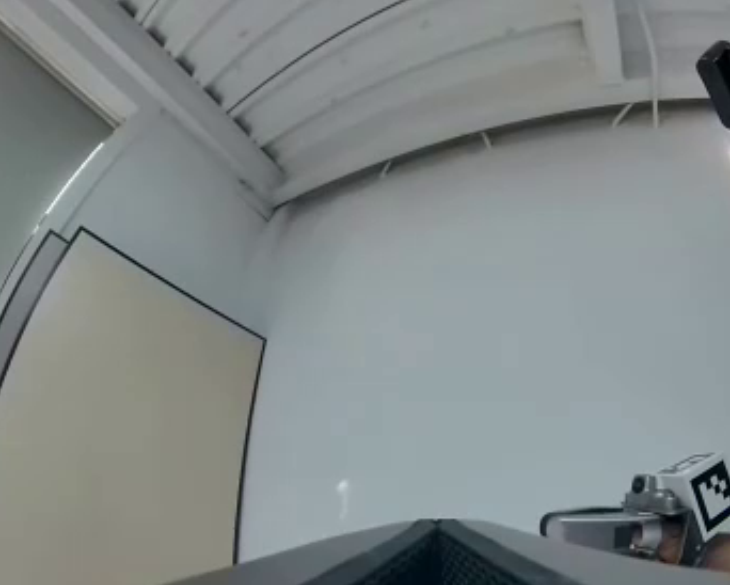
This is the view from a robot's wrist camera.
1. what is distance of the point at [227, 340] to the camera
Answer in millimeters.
about 1433 mm
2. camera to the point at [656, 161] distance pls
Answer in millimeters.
about 914 mm
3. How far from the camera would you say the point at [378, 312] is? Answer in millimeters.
about 1245 mm
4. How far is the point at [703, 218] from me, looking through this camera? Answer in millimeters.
about 698 mm
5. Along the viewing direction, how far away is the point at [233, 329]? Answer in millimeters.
about 1484 mm
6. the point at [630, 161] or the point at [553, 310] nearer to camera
the point at [553, 310]
